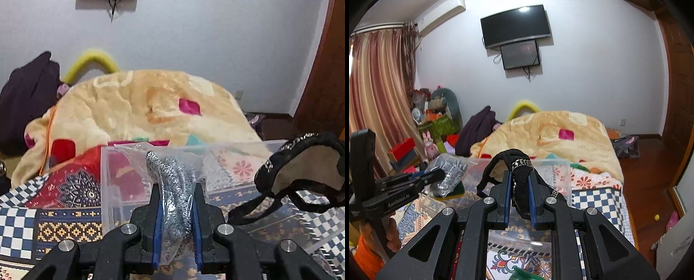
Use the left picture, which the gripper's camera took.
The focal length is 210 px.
(1) In this photo, does point (127, 238) lie less than 0.1 meters from the point the shot was taken from? Write 1 for yes and 0 for no.
Solution: 1
(2) Determine whether the patterned bedspread located at (11, 216) is positioned farther from the camera than point (91, 264). Write 1 for yes and 0 for no.
Solution: 1
(3) Could you tell me how far apart the plastic bag located at (175, 189) and the patterned bedspread located at (11, 216) really are?
Solution: About 0.228 meters.
(4) Give me the depth of the plastic bag located at (175, 189).
Solution: About 0.113 meters.
(5) How much distance separates the camera from point (196, 197)?
Solution: About 0.107 meters.
(6) Depth reading at point (115, 38)?
Solution: About 1.257 meters.
